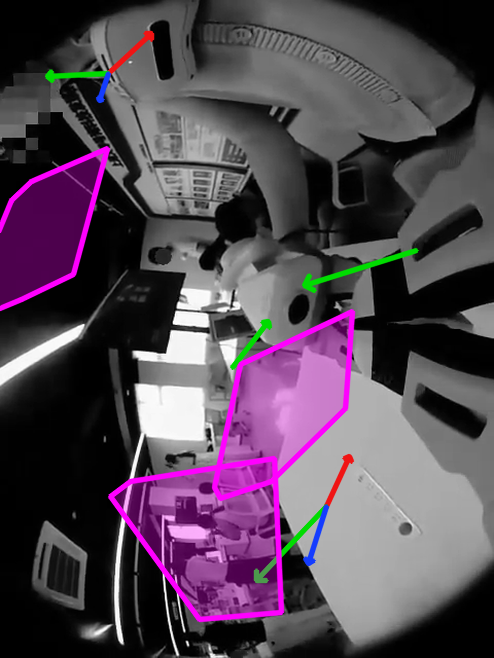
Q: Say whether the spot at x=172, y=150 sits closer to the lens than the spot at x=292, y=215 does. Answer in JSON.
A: {"value": false}
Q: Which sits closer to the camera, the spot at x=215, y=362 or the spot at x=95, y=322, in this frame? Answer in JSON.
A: {"value": "spot at x=95, y=322"}
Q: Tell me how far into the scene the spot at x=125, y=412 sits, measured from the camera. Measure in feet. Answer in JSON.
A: {"value_ft": 12.5}
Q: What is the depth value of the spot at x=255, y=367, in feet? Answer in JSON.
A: {"value_ft": 13.3}
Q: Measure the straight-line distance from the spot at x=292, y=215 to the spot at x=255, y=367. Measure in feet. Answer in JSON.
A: {"value_ft": 12.9}
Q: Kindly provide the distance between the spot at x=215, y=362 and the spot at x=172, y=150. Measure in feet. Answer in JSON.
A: {"value_ft": 13.0}
